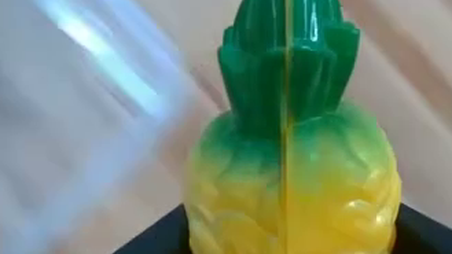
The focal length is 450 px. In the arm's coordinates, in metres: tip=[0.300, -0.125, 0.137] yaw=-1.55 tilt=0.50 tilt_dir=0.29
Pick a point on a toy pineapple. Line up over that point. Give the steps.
Toy pineapple: at (289, 172)
Spot straight below the gripper: (292, 222)
Error right in the image ≈ 0.001 m
Error up in the image ≈ 0.010 m
Image right, in the arm's axes = (cos(yaw), sin(yaw)) = (cos(-1.55), sin(-1.55)) = (0.021, -1.000)
Image up, in the arm's axes = (-sin(yaw), cos(yaw)) = (1.000, 0.021)
Move = error right × image right + error up × image up = 0.001 × (0.021, -1.000) + 0.010 × (1.000, 0.021) = (0.010, -0.001) m
Target = tip + move = (0.300, -0.125) + (0.010, -0.001) = (0.310, -0.126) m
Length of the move = √(0.010² + (-0.001)²) = 0.010 m
Lined up already (within 0.02 m)? 0.010 < 0.02, so yes
